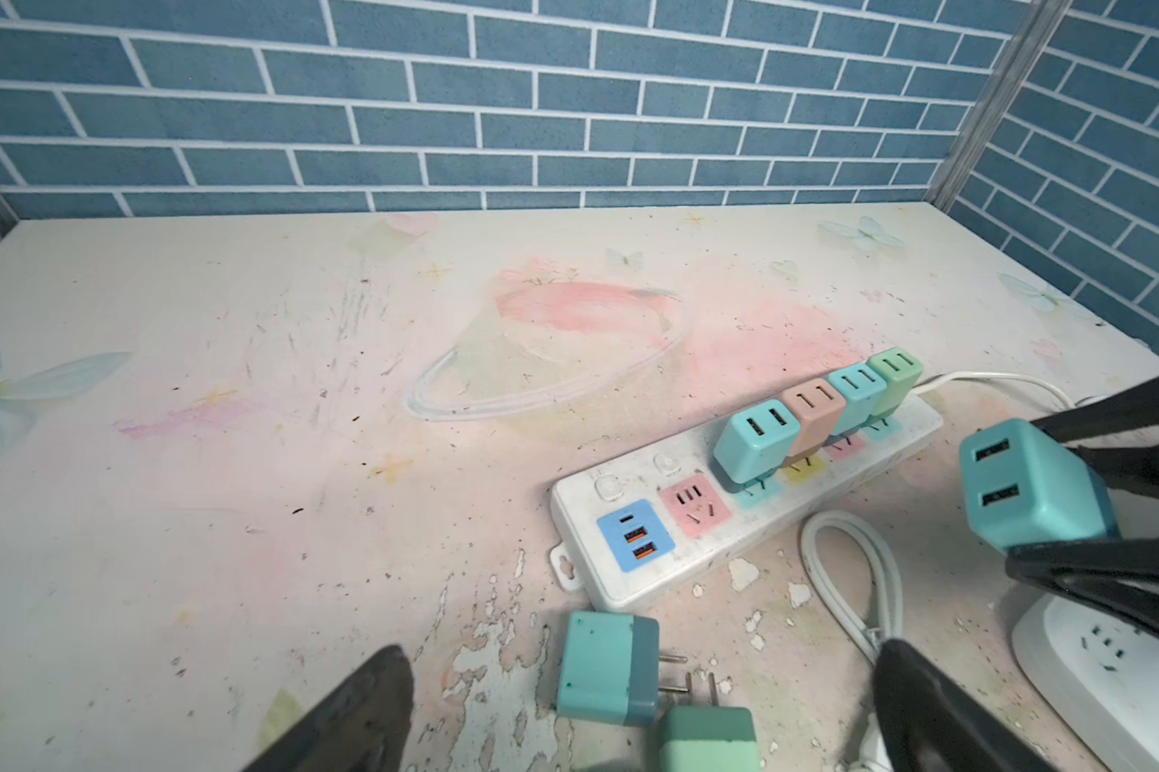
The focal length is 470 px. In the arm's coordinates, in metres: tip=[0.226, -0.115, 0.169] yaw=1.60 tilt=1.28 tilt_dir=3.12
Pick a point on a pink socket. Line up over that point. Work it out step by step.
Pink socket: at (695, 507)
Spot straight below the gripper: below the image
Gap right in the image ≈ 0.062 m
Gap up in the image ≈ 0.129 m
Image right, in the arm's axes = (cos(yaw), sin(yaw)) = (cos(1.60), sin(1.60)) = (-0.029, 1.000)
Image up, in the arm's axes = (-sin(yaw), cos(yaw)) = (-1.000, -0.029)
Move = gap right * image right + gap up * image up = 0.062 * (-0.029, 1.000) + 0.129 * (-1.000, -0.029) = (-0.131, 0.058) m
Goal = tip + move = (0.226, -0.115) + (-0.131, 0.058) = (0.095, -0.057) m
Length of the move = sqrt((-0.131)^2 + 0.058^2) = 0.143 m
Lined up before moving (within 0.02 m)? 0.143 >= 0.02, so no
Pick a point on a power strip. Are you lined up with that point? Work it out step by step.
Power strip: at (643, 473)
Spot straight below the gripper: below the image
Gap right in the image ≈ 0.030 m
Gap up in the image ≈ 0.149 m
Image right, in the arm's axes = (cos(yaw), sin(yaw)) = (cos(1.60), sin(1.60)) = (-0.029, 1.000)
Image up, in the arm's axes = (-sin(yaw), cos(yaw)) = (-1.000, -0.029)
Move = gap right * image right + gap up * image up = 0.030 * (-0.029, 1.000) + 0.149 * (-1.000, -0.029) = (-0.150, 0.026) m
Goal = tip + move = (0.226, -0.115) + (-0.150, 0.026) = (0.076, -0.089) m
Length of the move = sqrt((-0.150)^2 + 0.026^2) = 0.152 m
Lined up (within 0.02 m)? 0.152 >= 0.02, so no
